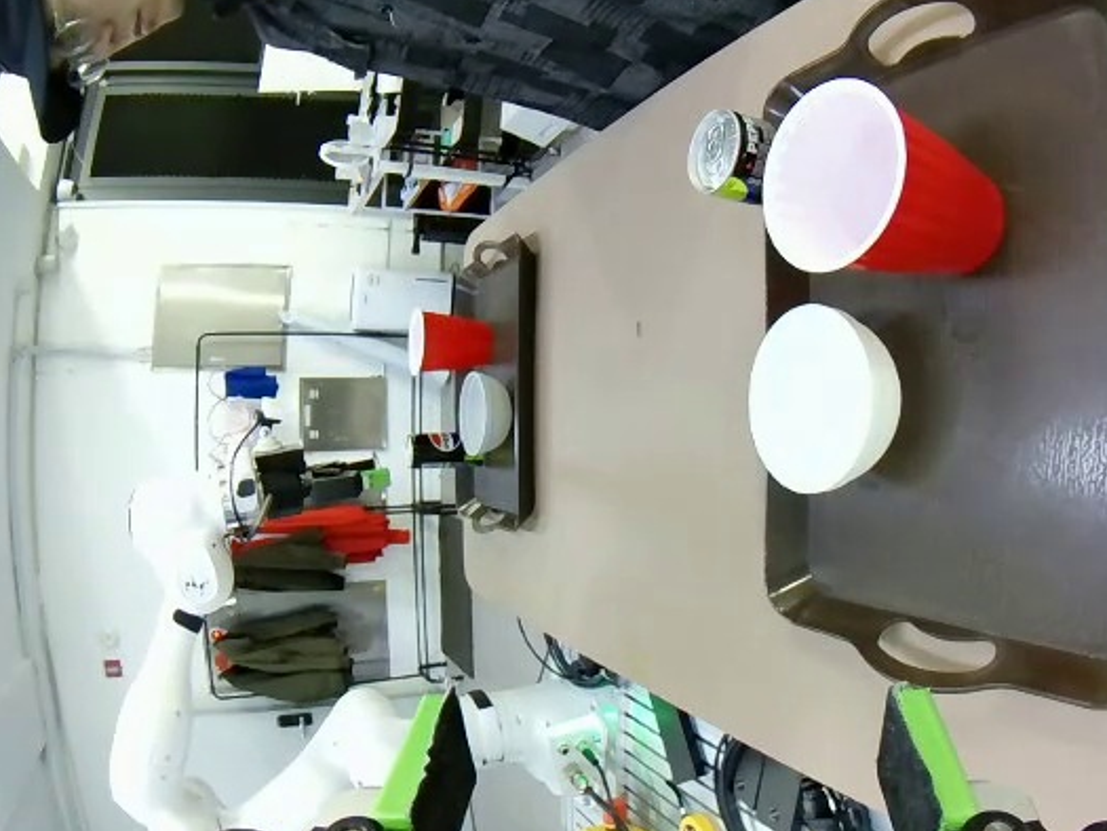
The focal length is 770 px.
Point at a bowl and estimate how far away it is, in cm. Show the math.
Position in the image: (825, 399)
Edges: (825, 306), (825, 492)
Size in the image = 492 - 306 = 186 px
Real size: about 10.7 cm
Distance from the camera = focal length * real size / size in the image = 770 * 10.7 / 186 = 44.3 cm
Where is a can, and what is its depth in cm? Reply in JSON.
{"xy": [728, 152], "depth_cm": 47.1}
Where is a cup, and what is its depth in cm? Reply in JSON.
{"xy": [878, 180], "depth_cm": 32.5}
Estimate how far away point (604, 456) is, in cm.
80.3
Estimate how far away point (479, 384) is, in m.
1.011
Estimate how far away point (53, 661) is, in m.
3.381
